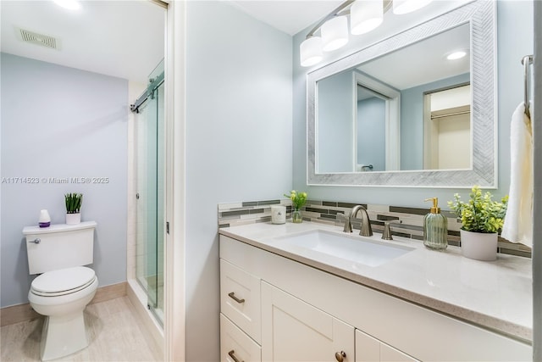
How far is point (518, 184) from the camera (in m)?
0.683
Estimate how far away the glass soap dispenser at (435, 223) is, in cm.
96.0
